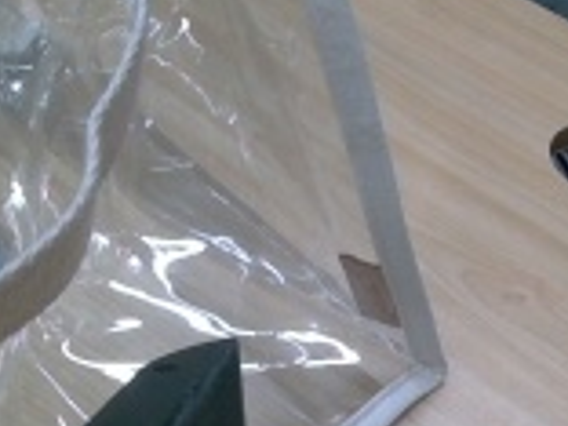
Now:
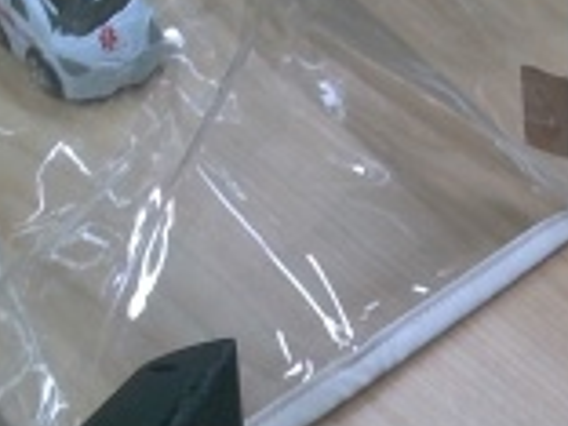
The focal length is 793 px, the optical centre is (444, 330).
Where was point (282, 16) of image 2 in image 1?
[129, 195]
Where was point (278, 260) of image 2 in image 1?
out of view
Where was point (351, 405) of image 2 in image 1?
out of view
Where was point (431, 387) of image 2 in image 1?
out of view
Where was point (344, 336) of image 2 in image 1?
out of view
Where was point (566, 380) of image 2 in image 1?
out of view
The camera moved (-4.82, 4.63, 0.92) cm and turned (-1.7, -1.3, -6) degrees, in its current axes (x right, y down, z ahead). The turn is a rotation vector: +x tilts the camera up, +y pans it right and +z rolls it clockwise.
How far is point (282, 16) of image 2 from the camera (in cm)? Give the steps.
Match in image 1: (129, 195)
Lens distortion: small
Corrected for the turn = (129, 195) rotated by (1.7, 1.3, 6) degrees = (165, 141)
Disparity in y = 141 - 16 = 125 px
Pixels from centre = 141 - 330 = -189 px
Depth = (focal length * move down - pixels from centre * move ahead) / disparity = (793 * 4.63 - (-189) * 0.92) / 125 = (3671.59 - (-173.88)) / 125 = 3845.47 / 125 = 30.8 cm
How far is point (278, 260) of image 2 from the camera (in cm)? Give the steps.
Match in image 1: out of view, so can't triangulate
Depth ≈ 24.7 cm
